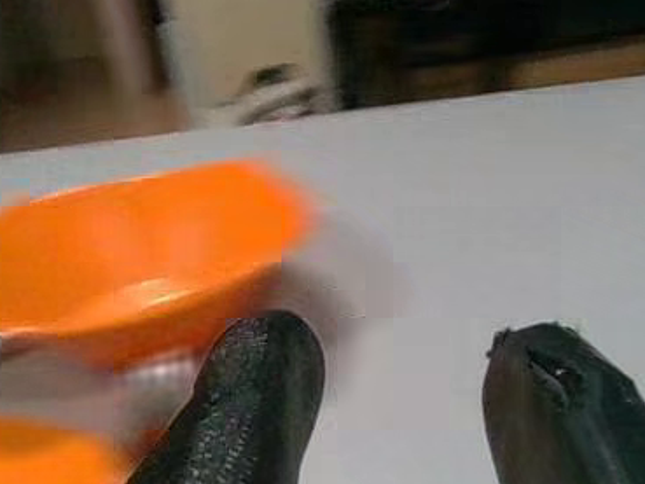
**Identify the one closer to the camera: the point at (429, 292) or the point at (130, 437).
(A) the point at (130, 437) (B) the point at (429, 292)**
A

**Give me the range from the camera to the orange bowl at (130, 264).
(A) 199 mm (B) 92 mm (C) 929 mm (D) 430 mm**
D

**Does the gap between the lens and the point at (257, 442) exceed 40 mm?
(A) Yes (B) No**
A

